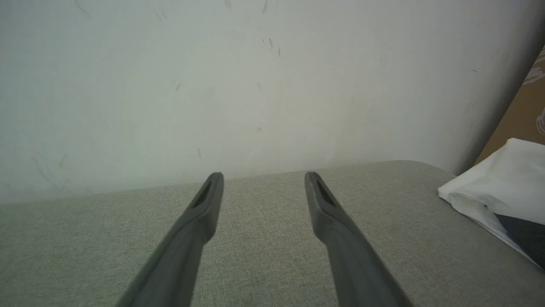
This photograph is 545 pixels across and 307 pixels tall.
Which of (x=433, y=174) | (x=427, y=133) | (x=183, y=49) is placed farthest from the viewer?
(x=427, y=133)

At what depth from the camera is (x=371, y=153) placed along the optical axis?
624 millimetres

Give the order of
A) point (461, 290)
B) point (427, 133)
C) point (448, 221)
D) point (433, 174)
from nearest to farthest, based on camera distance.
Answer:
point (461, 290), point (448, 221), point (433, 174), point (427, 133)

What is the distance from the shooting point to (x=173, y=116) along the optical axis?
15.14 inches

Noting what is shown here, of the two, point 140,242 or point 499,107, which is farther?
point 499,107

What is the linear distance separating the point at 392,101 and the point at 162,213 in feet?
1.94

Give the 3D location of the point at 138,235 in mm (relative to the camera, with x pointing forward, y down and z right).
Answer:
(206, 73, -134)

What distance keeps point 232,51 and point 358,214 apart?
1.107 feet

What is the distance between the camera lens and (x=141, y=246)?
0.19 metres

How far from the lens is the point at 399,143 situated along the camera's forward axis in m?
0.65

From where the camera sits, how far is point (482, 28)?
54.5 cm

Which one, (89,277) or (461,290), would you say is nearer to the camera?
(89,277)

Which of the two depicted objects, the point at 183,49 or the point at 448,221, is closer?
the point at 448,221

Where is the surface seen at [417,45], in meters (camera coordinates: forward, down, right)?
(0.496, -0.288, 0.357)

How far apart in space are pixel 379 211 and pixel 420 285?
11.5cm

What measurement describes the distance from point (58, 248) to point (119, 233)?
0.05 metres

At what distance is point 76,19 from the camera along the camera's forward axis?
0.28 meters

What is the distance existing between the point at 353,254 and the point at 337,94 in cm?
47.8

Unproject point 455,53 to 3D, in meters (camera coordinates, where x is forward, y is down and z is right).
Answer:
(0.551, -0.303, 0.509)

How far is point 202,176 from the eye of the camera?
463 millimetres

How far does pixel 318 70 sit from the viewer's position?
44.0 cm

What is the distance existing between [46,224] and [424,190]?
21.36 inches

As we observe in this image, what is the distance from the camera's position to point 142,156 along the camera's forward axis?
399 mm
